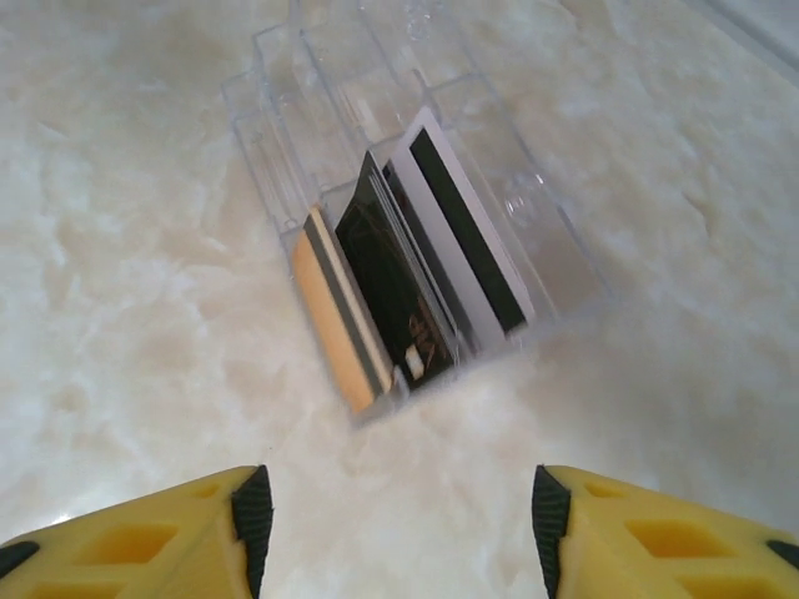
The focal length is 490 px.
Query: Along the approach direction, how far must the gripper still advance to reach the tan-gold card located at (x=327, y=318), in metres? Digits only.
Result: 0.129
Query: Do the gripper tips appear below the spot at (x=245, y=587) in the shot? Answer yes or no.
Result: No
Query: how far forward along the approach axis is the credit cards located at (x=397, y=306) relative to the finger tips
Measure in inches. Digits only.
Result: 4.4
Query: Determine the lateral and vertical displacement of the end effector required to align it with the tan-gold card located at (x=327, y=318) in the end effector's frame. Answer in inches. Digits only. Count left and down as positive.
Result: (1.3, 1.2)
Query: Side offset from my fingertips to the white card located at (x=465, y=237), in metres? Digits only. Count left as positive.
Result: -0.023
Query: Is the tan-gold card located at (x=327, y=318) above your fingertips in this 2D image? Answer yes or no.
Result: Yes
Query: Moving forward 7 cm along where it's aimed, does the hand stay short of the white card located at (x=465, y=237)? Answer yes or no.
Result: Yes
